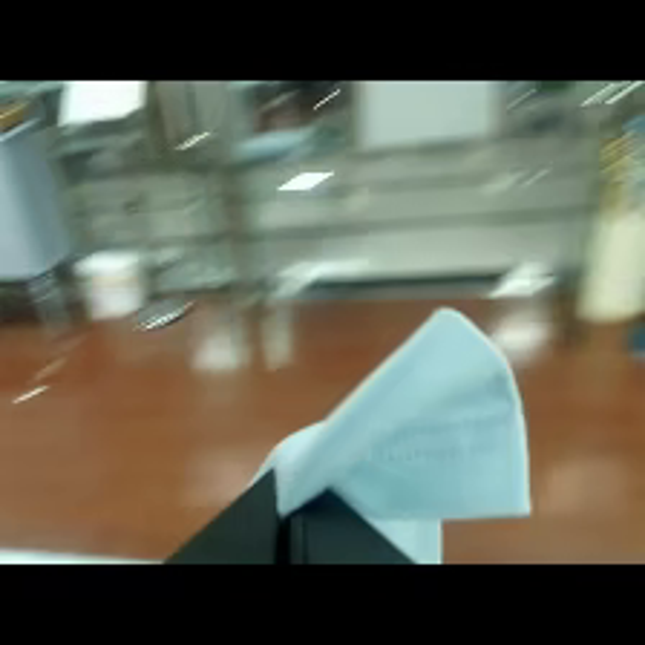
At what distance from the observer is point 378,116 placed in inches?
69.31

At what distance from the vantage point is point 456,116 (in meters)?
1.717

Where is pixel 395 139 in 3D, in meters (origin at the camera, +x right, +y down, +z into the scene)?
(0.311, -0.595, 1.782)

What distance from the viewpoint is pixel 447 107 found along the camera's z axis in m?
1.711

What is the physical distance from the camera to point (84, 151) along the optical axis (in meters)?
1.896

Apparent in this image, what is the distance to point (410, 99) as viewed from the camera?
1.719 meters

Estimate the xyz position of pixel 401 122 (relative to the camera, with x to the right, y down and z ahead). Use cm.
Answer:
(32.2, -63.3, 175.9)

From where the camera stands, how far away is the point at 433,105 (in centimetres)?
171.4

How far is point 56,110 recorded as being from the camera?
72.15 inches

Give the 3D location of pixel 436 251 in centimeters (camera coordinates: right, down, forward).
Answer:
(45.6, -31.7, 193.4)

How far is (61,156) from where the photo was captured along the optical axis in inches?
74.97

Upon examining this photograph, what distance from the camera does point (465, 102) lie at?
5.547 ft
